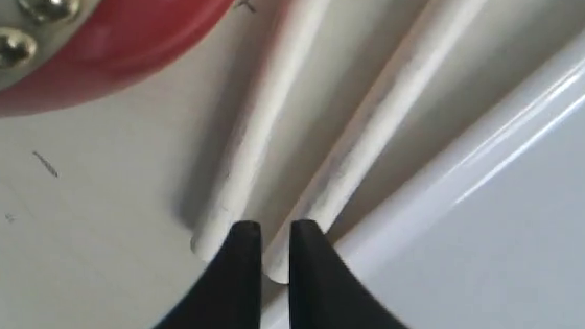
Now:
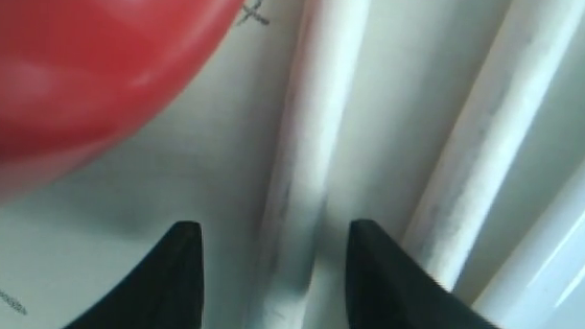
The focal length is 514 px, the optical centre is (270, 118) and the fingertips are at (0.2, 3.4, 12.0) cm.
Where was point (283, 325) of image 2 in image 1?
[227, 215]
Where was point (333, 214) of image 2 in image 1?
[273, 149]
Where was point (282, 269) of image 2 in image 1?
[233, 181]
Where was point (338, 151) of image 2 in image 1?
[284, 109]
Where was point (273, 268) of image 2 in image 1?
[227, 178]
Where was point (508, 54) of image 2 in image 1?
[396, 66]
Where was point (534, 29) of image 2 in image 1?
[414, 52]
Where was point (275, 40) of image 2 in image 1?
[258, 24]
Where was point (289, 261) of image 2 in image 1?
[239, 177]
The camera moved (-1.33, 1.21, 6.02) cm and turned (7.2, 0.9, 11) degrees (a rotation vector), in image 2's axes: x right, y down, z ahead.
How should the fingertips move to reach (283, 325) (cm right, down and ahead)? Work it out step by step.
Same point in image 1: (227, 215)
Lens distortion: small
Without the rotation = (227, 215) rotated by (-7.2, -0.9, -11) degrees = (244, 291)
Parallax in x = 244 − 283 = -39 px
Pixels from centre = 244 − 270 = -26 px
Depth = (focal length × move right − pixels from centre × move ahead) ÷ parallax = (514 × (-1.33) − (-26) × 6.02) ÷ (-39) = (-683.62 − (-156.52)) ÷ (-39) = -527.1 ÷ (-39) = 13.5 cm
Right of the camera = (x − centre x) × depth ÷ focal length = (283 − 270) × 13.5 ÷ 514 = 0.3 cm
Down from the camera = (y − centre y) × depth ÷ focal length = (325 − 118) × 13.5 ÷ 514 = 5.4 cm
From the fingertips = (right, down, depth) − fingertips = (0.3, 5.4, 13.5) − (0.2, 3.4, 12.0) = (0.1, 2.0, 1.5) cm
If I closed now, would that point be between the fingertips? no
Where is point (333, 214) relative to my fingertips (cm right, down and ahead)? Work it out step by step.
Same point in image 1: (273, 149)
Lens distortion: small
Without the rotation = (273, 149) rotated by (-7.2, -0.9, -11) degrees = (277, 214)
Parallax in x = 277 − 333 = -56 px
Pixels from centre = 277 − 270 = 7 px
Depth = (focal length × move right − pixels from centre × move ahead) ÷ parallax = (514 × (-1.33) − 7 × 6.02) ÷ (-56) = (-683.62 − 42.14) ÷ (-56) = -725.76 ÷ (-56) = 13.0 cm
Right of the camera = (x − centre x) × depth ÷ focal length = (333 − 270) × 13.0 ÷ 514 = 1.6 cm
Down from the camera = (y − centre y) × depth ÷ focal length = (214 − 118) × 13.0 ÷ 514 = 2.4 cm
From the fingertips = (right, down, depth) − fingertips = (1.6, 2.4, 13.0) − (0.2, 3.4, 12.0) = (1.4, -1.0, 1.0) cm
If I closed now, would that point be between the fingertips? maybe
